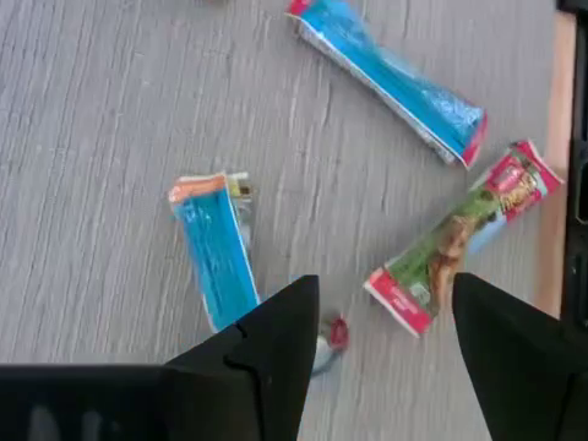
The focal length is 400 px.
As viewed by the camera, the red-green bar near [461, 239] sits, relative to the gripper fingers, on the right.
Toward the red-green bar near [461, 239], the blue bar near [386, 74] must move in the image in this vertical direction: down.
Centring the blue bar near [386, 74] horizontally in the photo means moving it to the left.
